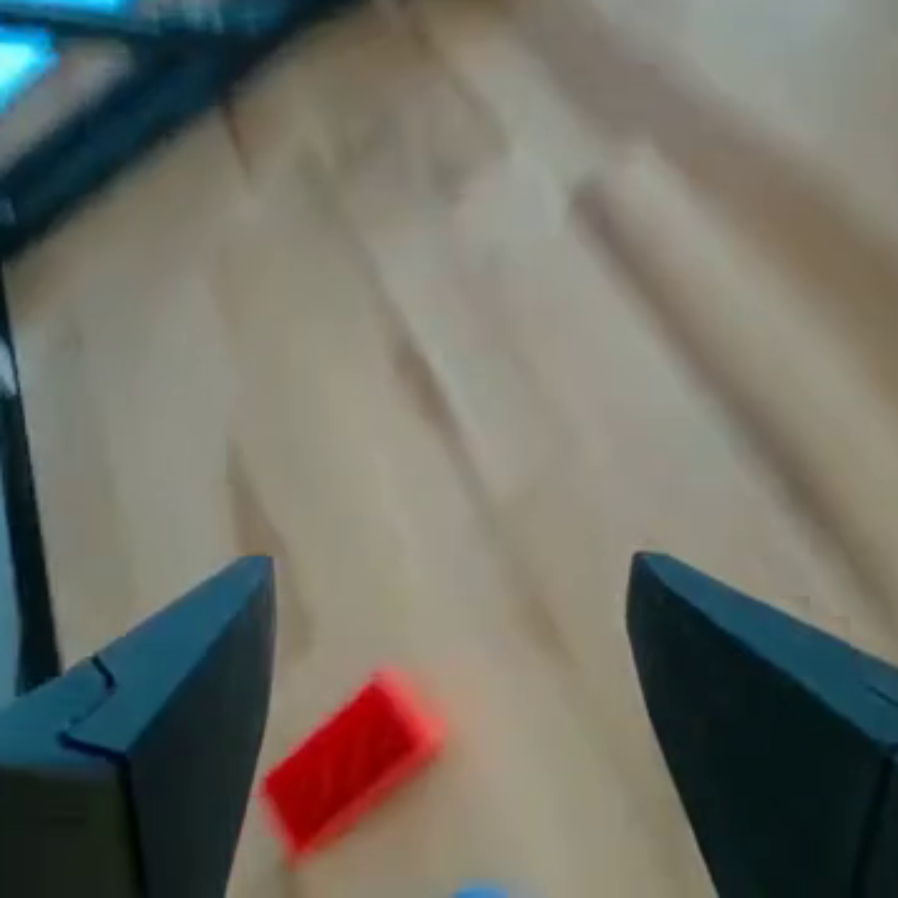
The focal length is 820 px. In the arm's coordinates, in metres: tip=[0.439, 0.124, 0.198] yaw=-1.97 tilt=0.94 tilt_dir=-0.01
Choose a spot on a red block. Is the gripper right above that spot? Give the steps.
Red block: pixel (381, 735)
Going straight down, the gripper lands at: (694, 759)
Gap right in the image: about -0.100 m
Gap up in the image: about 0.010 m
Image right, in the arm's axes = (cos(yaw), sin(yaw)) = (cos(-1.97), sin(-1.97)) = (-0.389, -0.921)
Image up, in the arm's axes = (-sin(yaw), cos(yaw)) = (0.921, -0.389)
Move = gap right * image right + gap up * image up = -0.100 * (-0.389, -0.921) + 0.010 * (0.921, -0.389) = (0.048, 0.088) m
New position = tip + move = (0.439, 0.124) + (0.048, 0.088) = (0.487, 0.212) m
Distance to move = sqrt(0.048^2 + 0.088^2) = 0.100 m
Lined up (within 0.02 m)? 0.100 >= 0.02, so no
